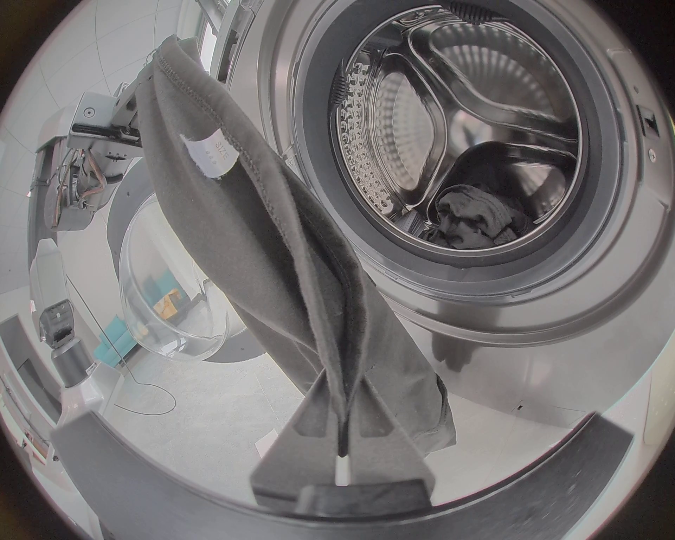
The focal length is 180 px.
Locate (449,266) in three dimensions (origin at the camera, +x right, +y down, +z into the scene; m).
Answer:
(0.149, -0.005, 0.220)

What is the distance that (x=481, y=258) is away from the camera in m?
0.193

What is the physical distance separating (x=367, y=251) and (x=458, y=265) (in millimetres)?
126

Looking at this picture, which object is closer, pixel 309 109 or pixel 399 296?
pixel 309 109

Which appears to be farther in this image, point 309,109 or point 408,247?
point 408,247

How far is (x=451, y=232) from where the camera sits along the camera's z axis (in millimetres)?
247

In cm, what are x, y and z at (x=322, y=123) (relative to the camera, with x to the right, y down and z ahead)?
(-2.0, -19.6, 20.6)

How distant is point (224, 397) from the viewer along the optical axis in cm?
58.3

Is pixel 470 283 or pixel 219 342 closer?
pixel 470 283

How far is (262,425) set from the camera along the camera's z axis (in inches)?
16.97

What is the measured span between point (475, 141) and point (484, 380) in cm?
43.0

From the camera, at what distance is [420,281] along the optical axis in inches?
8.45

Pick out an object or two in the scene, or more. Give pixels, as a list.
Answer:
- garment (282, 282)
- tag (208, 152)

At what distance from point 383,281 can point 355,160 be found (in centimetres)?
21.0

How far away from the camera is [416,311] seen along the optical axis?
0.826 feet

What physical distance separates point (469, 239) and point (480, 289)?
9.0 cm

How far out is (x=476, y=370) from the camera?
0.215 m

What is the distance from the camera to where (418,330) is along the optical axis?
0.265m
